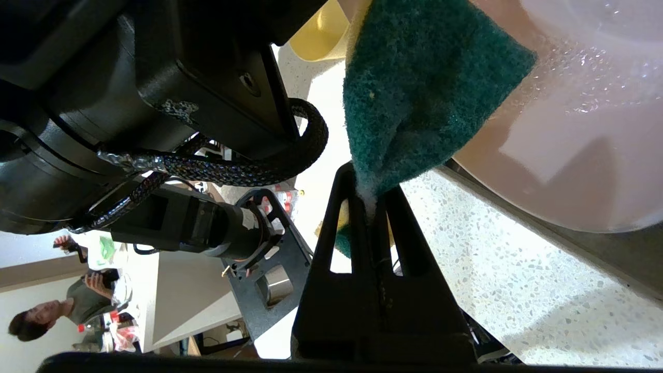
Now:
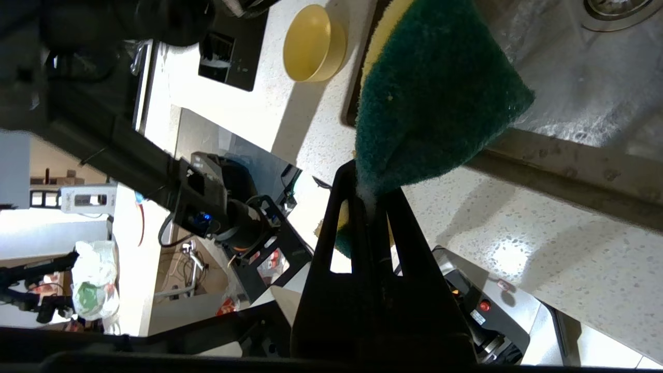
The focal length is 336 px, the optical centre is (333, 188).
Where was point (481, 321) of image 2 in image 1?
hidden
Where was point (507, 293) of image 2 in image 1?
hidden
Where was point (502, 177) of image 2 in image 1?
[647, 290]
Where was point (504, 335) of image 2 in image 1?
hidden
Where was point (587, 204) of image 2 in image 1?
out of view
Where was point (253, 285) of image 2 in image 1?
[250, 304]
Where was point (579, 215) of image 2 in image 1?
out of view
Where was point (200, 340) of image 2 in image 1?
out of view
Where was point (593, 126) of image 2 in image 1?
out of view
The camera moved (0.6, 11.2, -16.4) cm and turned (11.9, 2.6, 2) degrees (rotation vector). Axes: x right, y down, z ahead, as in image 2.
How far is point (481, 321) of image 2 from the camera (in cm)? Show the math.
Same point in image 1: hidden, so can't triangulate
Depth ≈ 96.3 cm
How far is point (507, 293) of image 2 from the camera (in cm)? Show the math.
Same point in image 1: hidden, so can't triangulate
Depth ≈ 92.5 cm
